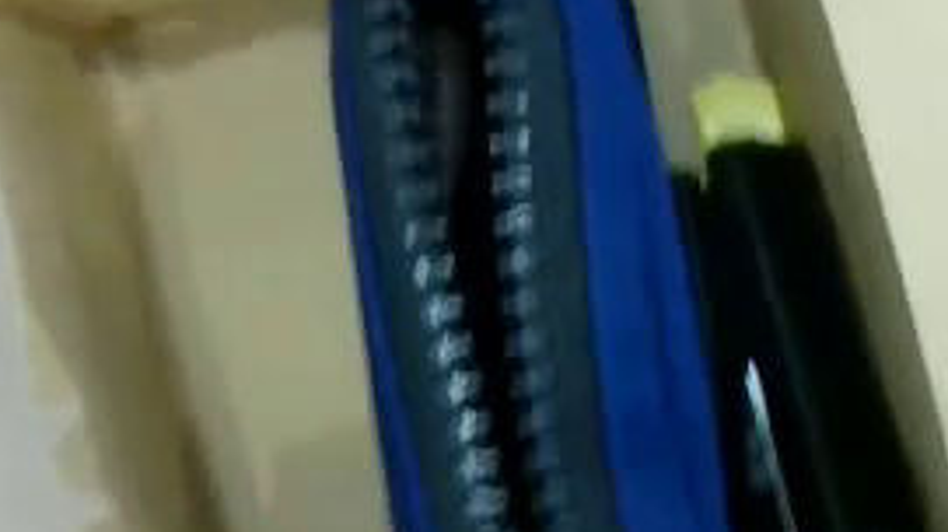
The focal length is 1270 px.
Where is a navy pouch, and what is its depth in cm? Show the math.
Position in the image: (519, 257)
Endpoints: (367, 359), (688, 273)
Size in the image = √((688 - 367)² + (359 - 273)²) = 332 px
Actual size ≈ 6.7 cm
Depth = focal length × actual size / size in the image = 1270 × 6.7 / 332 = 25.6 cm
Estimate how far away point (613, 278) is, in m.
0.247
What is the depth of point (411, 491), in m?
0.256
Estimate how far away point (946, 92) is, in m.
0.248
